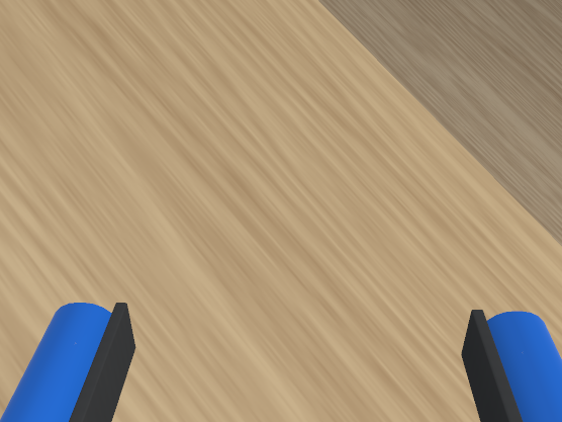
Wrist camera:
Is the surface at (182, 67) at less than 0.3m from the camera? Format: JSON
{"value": true}
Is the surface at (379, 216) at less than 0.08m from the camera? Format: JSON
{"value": false}
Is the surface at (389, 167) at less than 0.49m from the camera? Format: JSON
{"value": true}
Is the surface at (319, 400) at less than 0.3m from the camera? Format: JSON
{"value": true}
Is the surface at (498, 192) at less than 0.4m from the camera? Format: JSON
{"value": true}
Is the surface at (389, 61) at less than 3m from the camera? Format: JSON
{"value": true}
